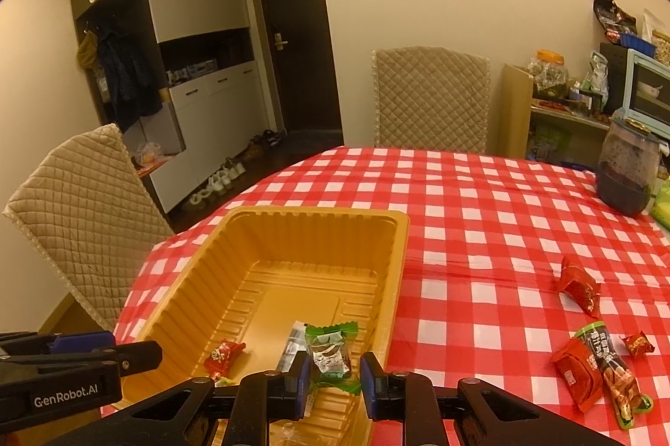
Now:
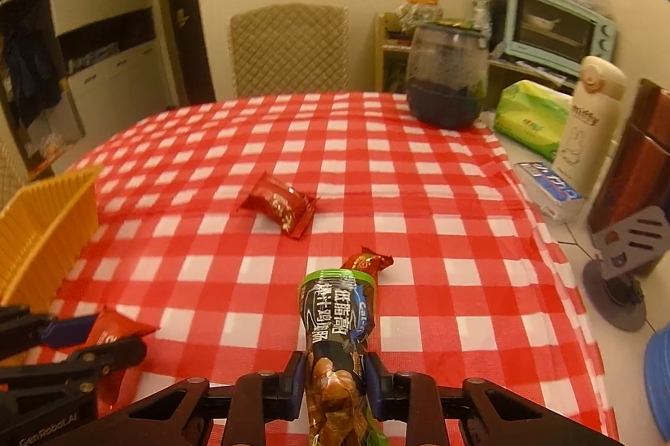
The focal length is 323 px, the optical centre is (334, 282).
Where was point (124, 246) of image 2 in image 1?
[443, 309]
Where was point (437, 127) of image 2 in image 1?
[621, 213]
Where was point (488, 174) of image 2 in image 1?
[668, 266]
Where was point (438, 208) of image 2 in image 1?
[655, 296]
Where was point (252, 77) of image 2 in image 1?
[396, 117]
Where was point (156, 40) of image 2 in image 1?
[255, 61]
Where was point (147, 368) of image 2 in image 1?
hidden
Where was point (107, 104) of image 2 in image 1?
[207, 120]
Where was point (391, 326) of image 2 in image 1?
[658, 383]
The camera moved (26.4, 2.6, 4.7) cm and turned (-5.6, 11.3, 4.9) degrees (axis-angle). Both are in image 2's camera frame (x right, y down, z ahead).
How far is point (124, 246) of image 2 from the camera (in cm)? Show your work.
In image 1: (443, 309)
Lens distortion: too large to triangulate
Depth ~ 28.0 cm
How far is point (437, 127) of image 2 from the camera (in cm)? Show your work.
In image 1: (621, 213)
Lens distortion: too large to triangulate
Depth ~ 42.7 cm
